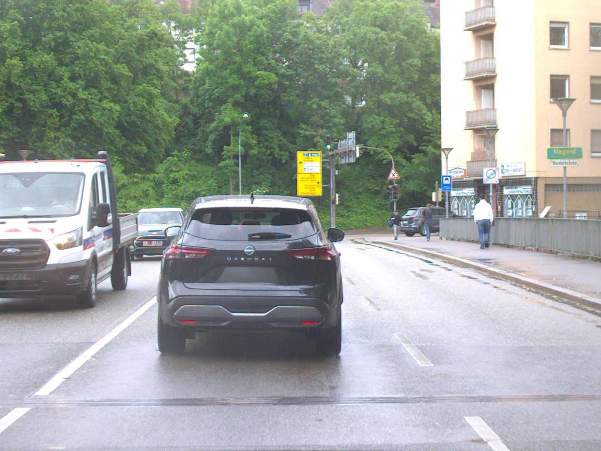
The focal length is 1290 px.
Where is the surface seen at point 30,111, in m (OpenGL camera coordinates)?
(-13.87, 5.80, -66.02)

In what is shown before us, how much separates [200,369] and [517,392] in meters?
2.98

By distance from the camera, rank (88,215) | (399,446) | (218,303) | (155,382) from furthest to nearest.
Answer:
(88,215), (218,303), (155,382), (399,446)

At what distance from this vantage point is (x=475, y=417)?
365 inches

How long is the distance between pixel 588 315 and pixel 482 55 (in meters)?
58.1

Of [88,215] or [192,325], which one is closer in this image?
[192,325]

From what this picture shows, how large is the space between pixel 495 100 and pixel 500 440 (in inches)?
2656

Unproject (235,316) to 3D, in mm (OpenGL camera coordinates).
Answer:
(-595, -832, -11821)

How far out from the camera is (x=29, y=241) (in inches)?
721

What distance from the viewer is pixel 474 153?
76.2m

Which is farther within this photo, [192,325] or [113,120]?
[113,120]

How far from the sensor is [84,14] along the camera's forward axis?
68708 mm

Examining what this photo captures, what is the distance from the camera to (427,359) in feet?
41.5

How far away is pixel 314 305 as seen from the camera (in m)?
11.8

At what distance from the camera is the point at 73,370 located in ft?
38.0

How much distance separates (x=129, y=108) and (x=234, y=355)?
5549 cm

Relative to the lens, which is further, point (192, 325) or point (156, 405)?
point (192, 325)

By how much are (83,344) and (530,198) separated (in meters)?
58.6

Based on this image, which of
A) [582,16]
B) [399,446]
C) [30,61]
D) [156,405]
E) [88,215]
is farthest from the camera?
[582,16]

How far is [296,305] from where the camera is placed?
38.7 ft

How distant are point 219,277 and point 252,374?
94cm

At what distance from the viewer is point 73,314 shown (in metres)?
17.7

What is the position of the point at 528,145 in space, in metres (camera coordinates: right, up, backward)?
(12.43, 4.35, -70.29)
